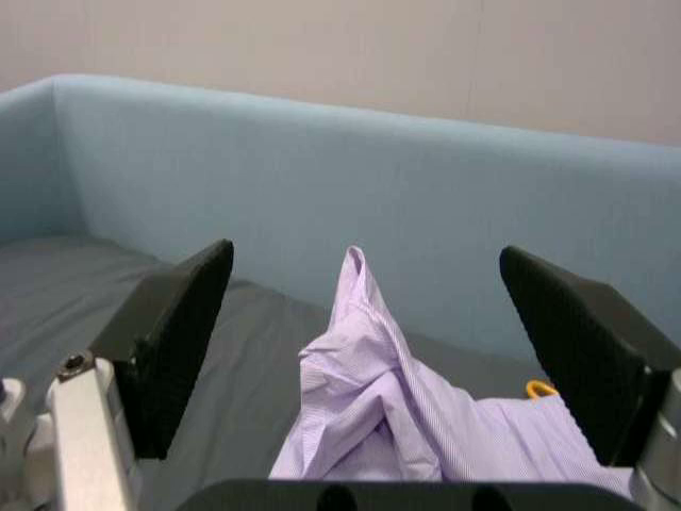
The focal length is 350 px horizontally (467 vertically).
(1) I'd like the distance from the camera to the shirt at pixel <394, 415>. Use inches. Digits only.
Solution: 15.1
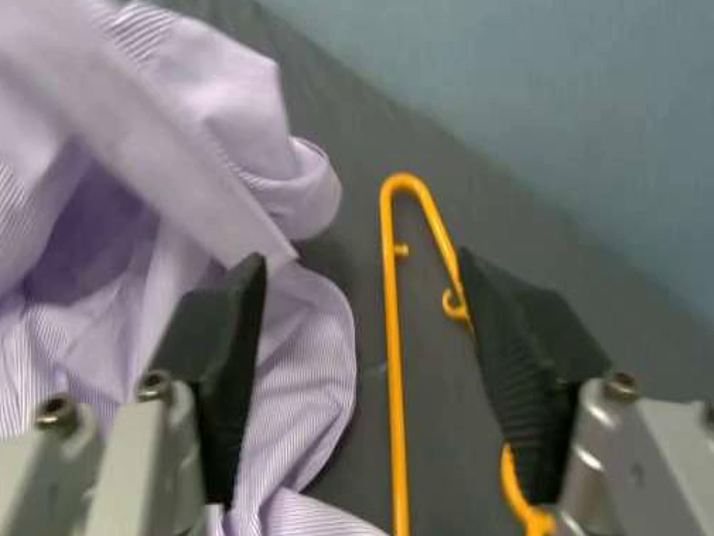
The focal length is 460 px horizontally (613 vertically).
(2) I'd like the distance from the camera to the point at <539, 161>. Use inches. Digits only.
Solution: 21.3
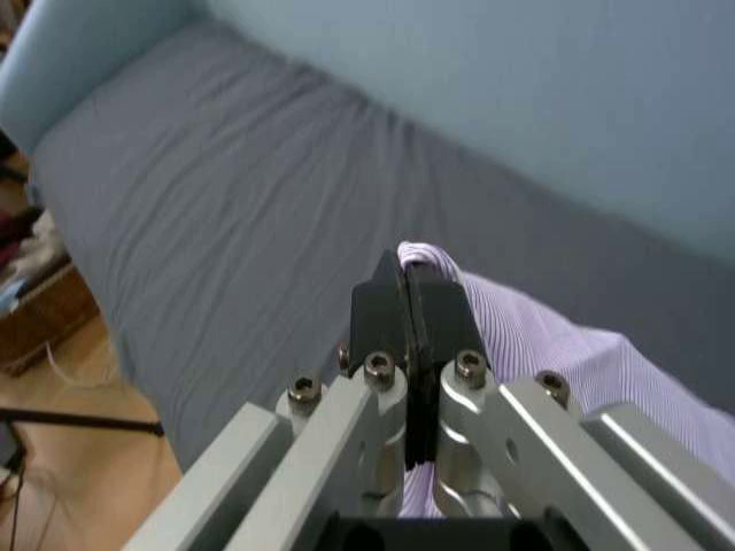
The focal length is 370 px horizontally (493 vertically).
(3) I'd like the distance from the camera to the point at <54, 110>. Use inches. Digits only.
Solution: 40.4
